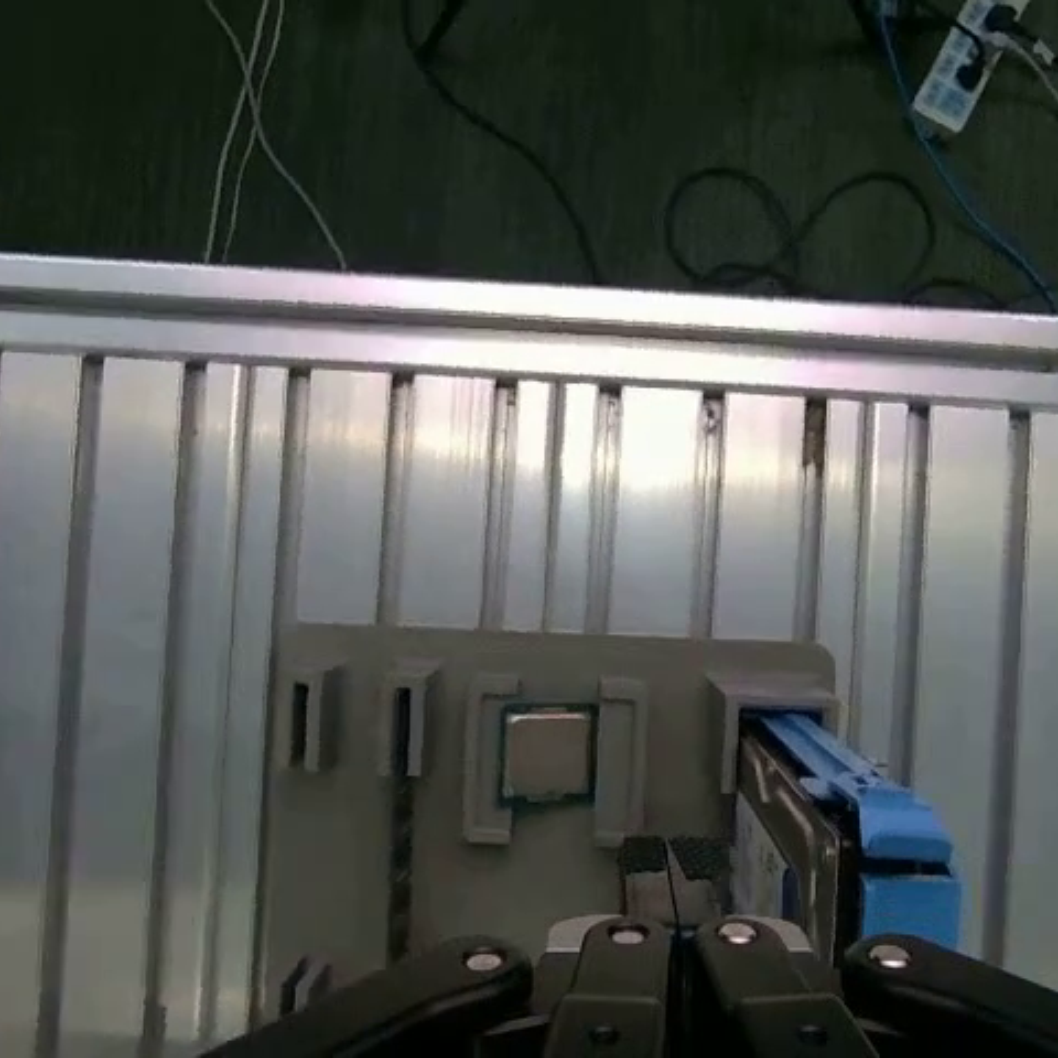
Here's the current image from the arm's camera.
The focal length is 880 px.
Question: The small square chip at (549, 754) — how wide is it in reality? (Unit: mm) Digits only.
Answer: 31

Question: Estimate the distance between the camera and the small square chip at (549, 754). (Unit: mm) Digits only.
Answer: 316

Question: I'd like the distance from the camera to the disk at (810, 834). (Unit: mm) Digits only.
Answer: 198

